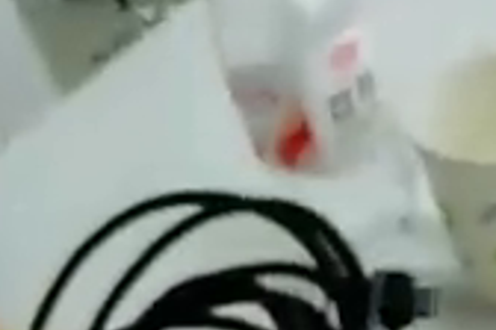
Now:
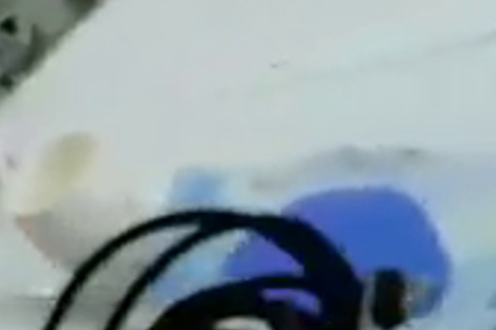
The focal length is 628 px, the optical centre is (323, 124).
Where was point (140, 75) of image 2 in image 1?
[412, 0]
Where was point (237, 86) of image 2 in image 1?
out of view
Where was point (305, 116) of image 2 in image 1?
out of view
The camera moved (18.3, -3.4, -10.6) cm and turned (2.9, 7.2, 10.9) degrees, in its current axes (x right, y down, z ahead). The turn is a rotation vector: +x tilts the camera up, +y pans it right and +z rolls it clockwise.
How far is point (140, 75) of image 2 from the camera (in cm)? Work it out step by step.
Same point in image 1: (412, 0)
Lens distortion: too large to triangulate
Estimated depth ≈ 63.5 cm
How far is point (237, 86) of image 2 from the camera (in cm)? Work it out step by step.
Same point in image 1: out of view, so can't triangulate
Estimated depth ≈ 50.5 cm
